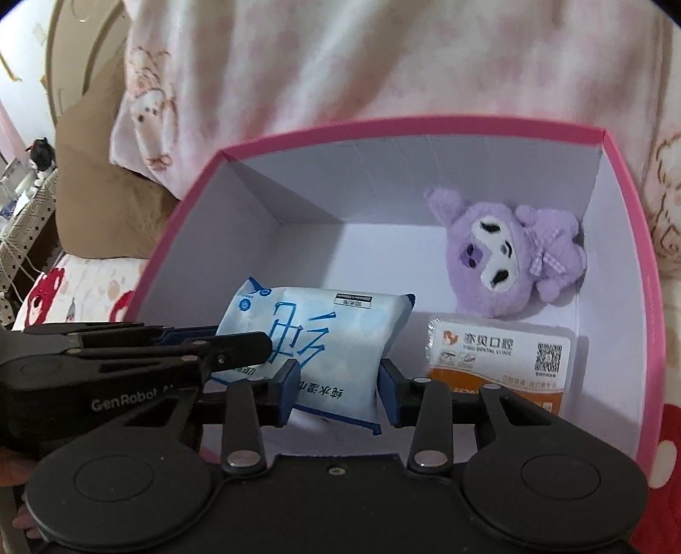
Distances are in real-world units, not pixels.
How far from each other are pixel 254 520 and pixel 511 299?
184 millimetres

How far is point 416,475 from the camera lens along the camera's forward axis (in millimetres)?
52

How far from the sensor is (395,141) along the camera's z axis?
0.180 meters

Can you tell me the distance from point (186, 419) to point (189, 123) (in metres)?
0.262

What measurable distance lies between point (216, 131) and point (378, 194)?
0.151 metres

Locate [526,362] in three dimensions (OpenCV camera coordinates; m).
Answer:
(0.104, 0.037, 0.148)

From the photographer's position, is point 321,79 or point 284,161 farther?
point 284,161

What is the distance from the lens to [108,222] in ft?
1.274

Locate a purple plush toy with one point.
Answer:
[506,259]

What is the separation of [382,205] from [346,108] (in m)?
0.082

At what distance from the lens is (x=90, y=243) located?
46.4 centimetres

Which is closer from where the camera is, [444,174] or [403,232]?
[444,174]

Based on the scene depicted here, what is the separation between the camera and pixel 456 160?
6.89 inches

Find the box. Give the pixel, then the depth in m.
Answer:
[382,126], 0.173 m

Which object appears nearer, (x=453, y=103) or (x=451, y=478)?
(x=451, y=478)

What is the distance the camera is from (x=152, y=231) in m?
0.328

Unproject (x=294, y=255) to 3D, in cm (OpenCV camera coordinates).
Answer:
(-3.8, -3.7, 29.2)

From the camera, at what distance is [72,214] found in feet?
1.537

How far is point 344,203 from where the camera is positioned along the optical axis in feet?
0.848
